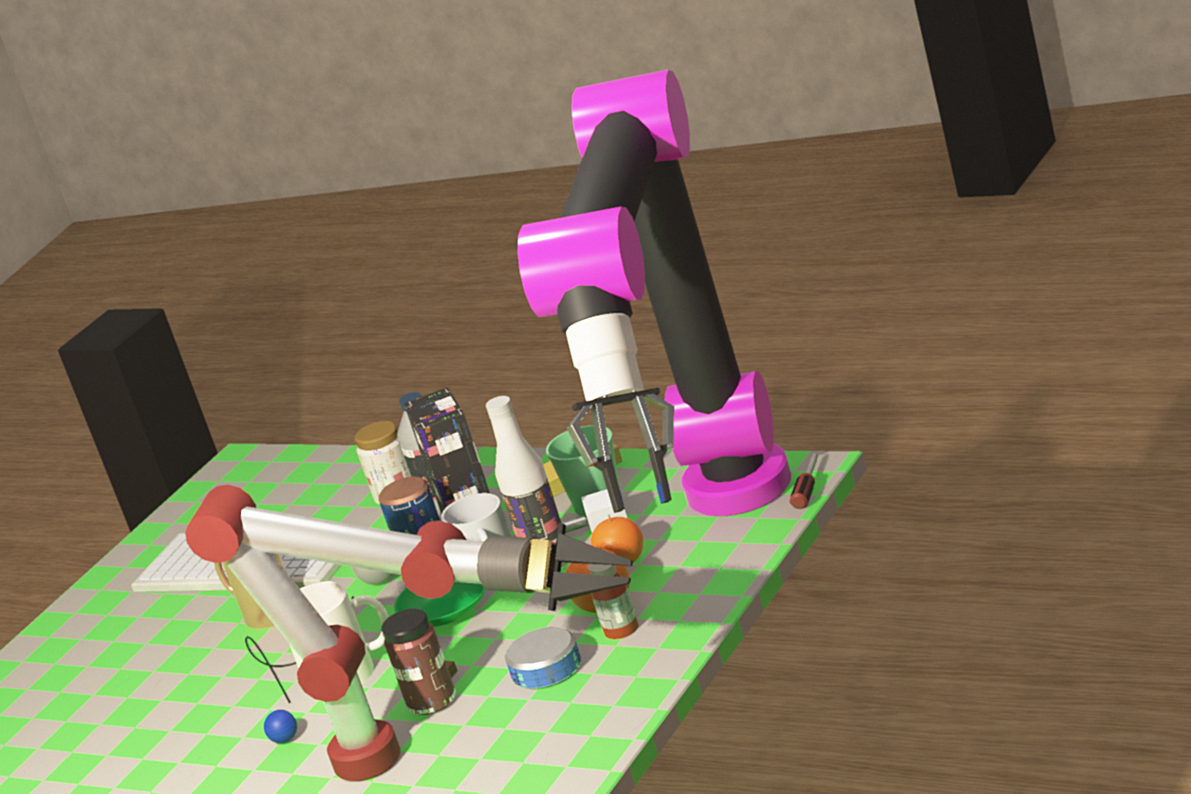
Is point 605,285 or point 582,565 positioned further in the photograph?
point 582,565

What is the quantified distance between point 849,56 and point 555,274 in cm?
350.7

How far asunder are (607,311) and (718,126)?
3661 millimetres

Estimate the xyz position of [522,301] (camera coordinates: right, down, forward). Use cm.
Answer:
(-16.8, -21.9, 585.8)

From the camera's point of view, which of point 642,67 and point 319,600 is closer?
point 319,600

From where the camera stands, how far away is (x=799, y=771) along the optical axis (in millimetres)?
3926

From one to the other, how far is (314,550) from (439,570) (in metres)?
0.138

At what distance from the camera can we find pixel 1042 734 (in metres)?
3.841

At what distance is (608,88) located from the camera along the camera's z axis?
2979 mm

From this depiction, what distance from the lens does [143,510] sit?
4.421 meters

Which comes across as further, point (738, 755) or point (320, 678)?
point (738, 755)

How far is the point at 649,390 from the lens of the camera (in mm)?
2790

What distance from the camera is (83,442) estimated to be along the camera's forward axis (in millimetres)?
5817

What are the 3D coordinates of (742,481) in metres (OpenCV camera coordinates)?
(0.183, 0.105, 3.193)

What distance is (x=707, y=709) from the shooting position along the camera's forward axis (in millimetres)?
4146

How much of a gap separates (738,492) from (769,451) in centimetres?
6.4

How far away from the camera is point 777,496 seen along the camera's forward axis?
3198 millimetres
